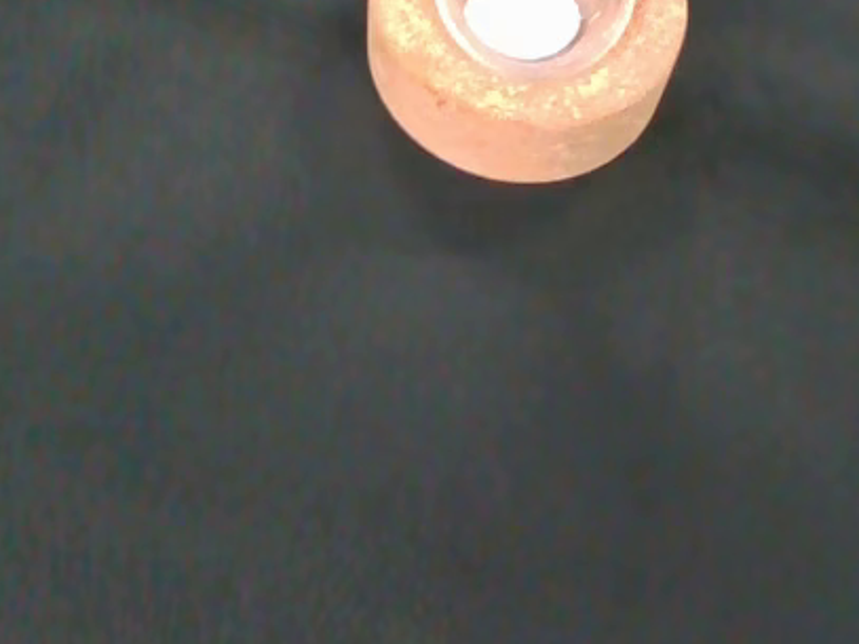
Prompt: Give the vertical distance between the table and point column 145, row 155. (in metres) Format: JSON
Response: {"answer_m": 0.000}

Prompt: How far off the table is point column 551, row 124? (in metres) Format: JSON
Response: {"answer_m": 0.029}

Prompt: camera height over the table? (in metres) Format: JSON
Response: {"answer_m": 0.288}

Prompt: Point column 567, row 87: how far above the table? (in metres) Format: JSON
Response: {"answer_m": 0.030}

